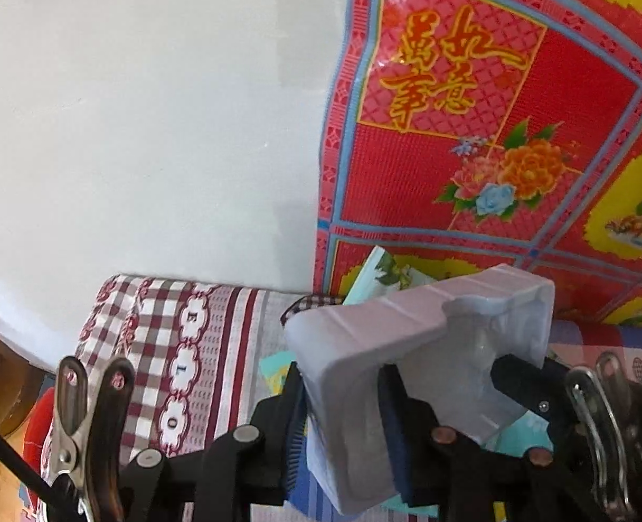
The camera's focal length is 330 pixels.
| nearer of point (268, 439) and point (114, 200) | Point (268, 439). |
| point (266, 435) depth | 3.1 inches. |
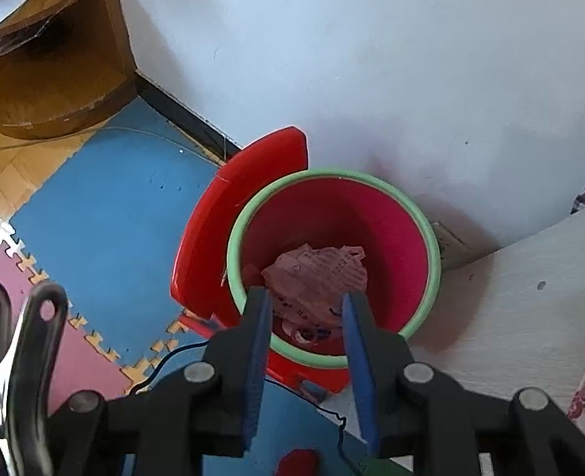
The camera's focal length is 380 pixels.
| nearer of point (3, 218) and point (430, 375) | Point (430, 375). |
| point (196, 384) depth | 3.1 inches. |
